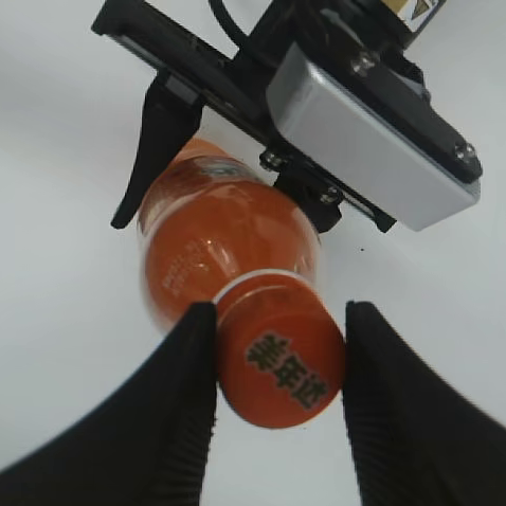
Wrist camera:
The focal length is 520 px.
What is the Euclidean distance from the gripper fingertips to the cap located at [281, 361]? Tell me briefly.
The gap is 1.1 cm.
